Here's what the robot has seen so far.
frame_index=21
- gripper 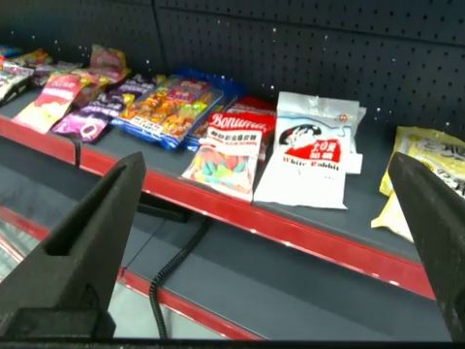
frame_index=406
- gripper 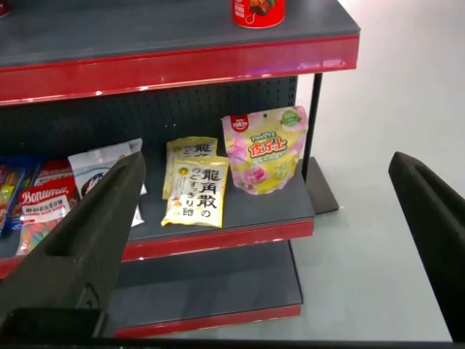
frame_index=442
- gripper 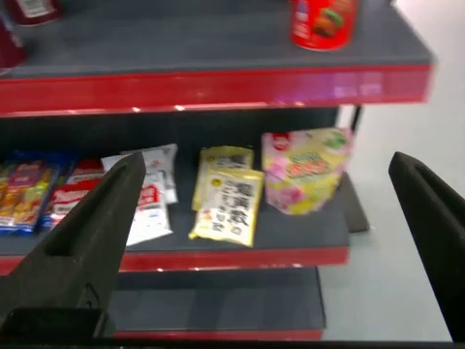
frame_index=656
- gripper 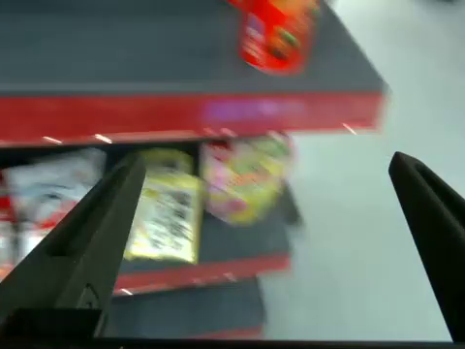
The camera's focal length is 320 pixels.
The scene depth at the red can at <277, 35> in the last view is 29.4 centimeters.
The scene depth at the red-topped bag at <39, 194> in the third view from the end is 73.3 centimeters.
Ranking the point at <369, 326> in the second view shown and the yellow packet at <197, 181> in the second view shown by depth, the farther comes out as the point at <369, 326> in the second view shown.
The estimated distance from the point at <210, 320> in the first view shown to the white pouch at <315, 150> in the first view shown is 53.9 centimeters.
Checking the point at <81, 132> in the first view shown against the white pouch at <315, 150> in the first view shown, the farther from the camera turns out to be the point at <81, 132> in the first view shown.
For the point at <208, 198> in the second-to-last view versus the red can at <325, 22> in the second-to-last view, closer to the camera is the red can at <325, 22> in the second-to-last view.
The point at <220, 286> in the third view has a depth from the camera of 102.3 centimeters.
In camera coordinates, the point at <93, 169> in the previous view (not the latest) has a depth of 81.3 centimeters.
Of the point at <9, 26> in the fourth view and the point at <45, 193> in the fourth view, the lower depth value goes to the point at <9, 26> in the fourth view.
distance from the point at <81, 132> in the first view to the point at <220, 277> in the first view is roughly 49.9 centimeters
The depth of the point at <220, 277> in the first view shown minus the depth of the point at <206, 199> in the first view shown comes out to 32.8 centimeters.
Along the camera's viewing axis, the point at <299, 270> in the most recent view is 118.1 centimeters out.
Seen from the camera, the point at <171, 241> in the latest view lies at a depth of 63.2 centimeters.
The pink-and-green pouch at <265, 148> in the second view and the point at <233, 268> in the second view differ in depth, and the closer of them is the pink-and-green pouch at <265, 148> in the second view.
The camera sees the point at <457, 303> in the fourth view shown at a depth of 8.2 centimeters.
